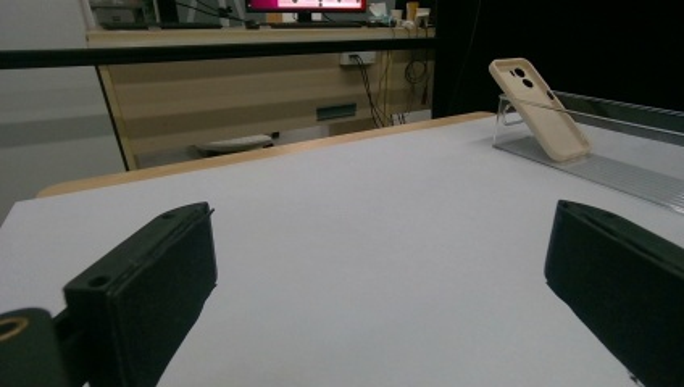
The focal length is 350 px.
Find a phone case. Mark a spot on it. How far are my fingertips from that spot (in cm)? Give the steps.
Where the fingertips would meet: at (372, 216), depth: about 11.4 cm
Phone case: at (562, 139), depth: about 45.4 cm
Forward = object depth - fingertip depth = 45.4 - 11.4 = 34.0 cm
Right of the fingertips: about 27.7 cm
Down from the fingertips: about -7.8 cm
Distance = sqrt(forward^2 + right^2 + down^2) = sqrt(34.0^2 + 27.7^2 + (-7.8)^2) = 44.5 cm
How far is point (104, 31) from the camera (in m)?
1.14
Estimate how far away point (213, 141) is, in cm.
145.4
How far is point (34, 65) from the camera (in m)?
0.84
